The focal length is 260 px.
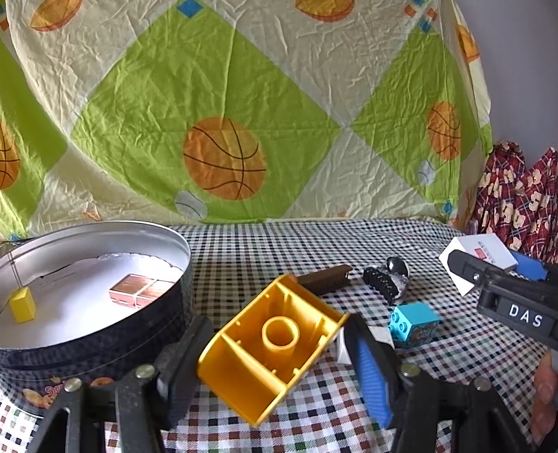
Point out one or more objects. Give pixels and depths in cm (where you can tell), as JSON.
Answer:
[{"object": "copper-coloured block", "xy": [140, 297], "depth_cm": 22.7}, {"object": "yellow building block", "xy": [272, 345], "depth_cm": 8.2}, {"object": "turquoise brick", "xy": [414, 326], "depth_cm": 20.1}, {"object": "brown bar", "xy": [326, 279], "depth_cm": 29.7}, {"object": "small yellow cube", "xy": [22, 305]}, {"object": "round tin", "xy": [84, 337], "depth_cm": 10.9}]

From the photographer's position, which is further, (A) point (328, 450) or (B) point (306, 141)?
(B) point (306, 141)

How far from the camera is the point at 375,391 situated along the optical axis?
0.067 metres

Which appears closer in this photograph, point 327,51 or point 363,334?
point 363,334

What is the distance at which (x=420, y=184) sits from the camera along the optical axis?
0.592 m

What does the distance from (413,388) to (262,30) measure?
540 mm

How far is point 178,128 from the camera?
1.373 feet

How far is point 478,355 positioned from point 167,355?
0.930ft

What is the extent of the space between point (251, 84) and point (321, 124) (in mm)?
157

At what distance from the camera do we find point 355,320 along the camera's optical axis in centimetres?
9.5

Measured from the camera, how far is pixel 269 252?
1.350 feet

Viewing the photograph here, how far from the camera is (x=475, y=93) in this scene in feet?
1.813

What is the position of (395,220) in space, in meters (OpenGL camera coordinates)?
(0.280, 0.020, -0.588)

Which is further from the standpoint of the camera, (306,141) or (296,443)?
(306,141)

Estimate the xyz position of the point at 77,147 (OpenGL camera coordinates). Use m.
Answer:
(-0.382, 0.163, -0.378)

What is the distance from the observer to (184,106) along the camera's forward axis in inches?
16.00

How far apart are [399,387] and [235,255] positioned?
34.5 centimetres

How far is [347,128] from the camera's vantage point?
507 mm
